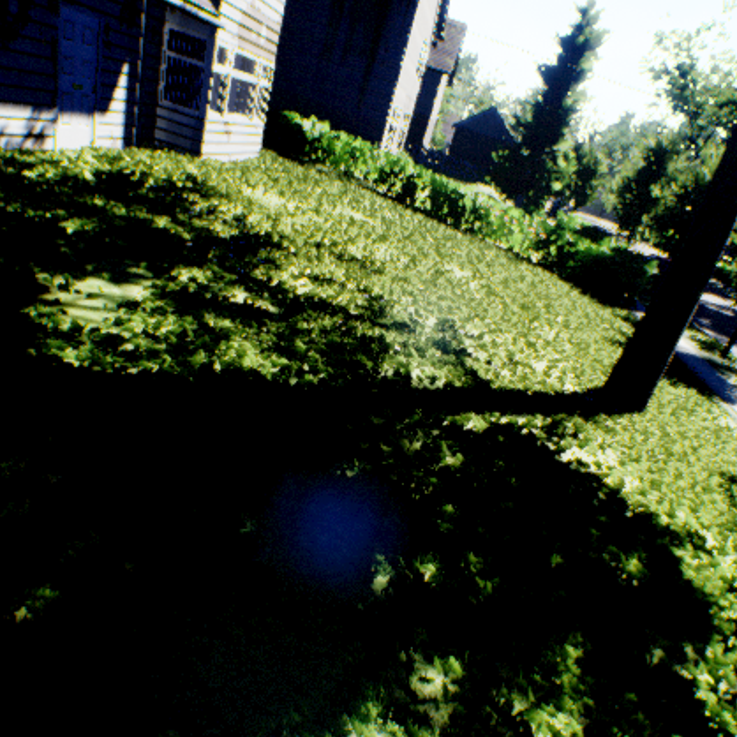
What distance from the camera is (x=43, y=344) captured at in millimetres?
4515

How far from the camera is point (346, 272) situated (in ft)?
33.3

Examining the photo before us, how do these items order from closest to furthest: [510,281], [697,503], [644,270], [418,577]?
[418,577] < [697,503] < [510,281] < [644,270]

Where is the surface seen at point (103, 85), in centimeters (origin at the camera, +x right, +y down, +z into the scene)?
(-499, -530, 1140)

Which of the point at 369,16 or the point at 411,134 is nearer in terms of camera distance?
the point at 369,16

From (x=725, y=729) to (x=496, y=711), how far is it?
1.85 metres

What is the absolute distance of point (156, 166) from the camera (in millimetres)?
11255

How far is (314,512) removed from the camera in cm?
382

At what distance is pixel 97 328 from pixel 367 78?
22683mm

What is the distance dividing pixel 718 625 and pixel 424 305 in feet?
22.0

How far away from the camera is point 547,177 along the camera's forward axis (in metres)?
44.2

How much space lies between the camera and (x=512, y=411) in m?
7.09

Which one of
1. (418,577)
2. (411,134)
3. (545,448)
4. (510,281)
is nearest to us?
(418,577)

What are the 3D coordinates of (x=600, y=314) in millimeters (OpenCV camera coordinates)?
(7496, -1667, 18032)

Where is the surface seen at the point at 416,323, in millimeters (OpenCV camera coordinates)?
(774, -663, 8808)

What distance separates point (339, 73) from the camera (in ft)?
80.6

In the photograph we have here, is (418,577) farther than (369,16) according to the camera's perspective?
No

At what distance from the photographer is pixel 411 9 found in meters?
23.4

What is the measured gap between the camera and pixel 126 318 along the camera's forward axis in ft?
17.7

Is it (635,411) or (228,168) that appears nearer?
(635,411)

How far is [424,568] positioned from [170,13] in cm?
1350

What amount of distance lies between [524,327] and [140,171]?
7919mm

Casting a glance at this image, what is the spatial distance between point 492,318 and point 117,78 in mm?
8762
